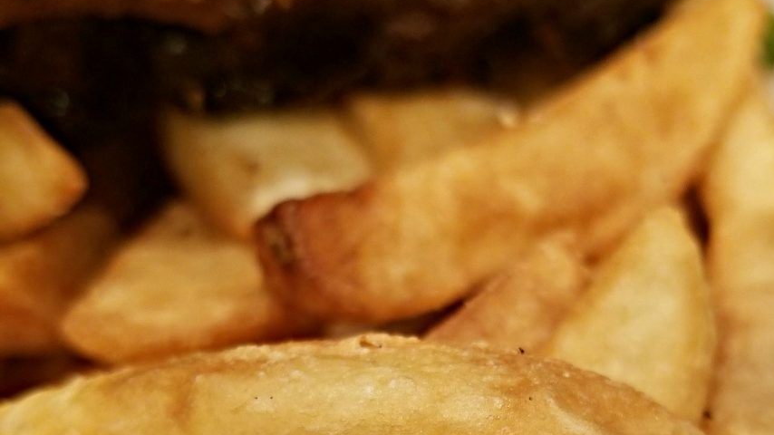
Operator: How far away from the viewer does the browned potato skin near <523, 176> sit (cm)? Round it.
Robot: 19 centimeters
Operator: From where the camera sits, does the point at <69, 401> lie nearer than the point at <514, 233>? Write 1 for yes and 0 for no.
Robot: 1
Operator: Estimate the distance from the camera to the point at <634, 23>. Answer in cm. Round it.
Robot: 23 centimeters
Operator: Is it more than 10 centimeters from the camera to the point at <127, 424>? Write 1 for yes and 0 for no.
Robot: 1
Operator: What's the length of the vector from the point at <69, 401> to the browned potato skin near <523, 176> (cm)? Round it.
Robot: 6 centimeters
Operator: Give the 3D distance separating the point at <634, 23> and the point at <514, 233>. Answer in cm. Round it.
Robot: 6 centimeters
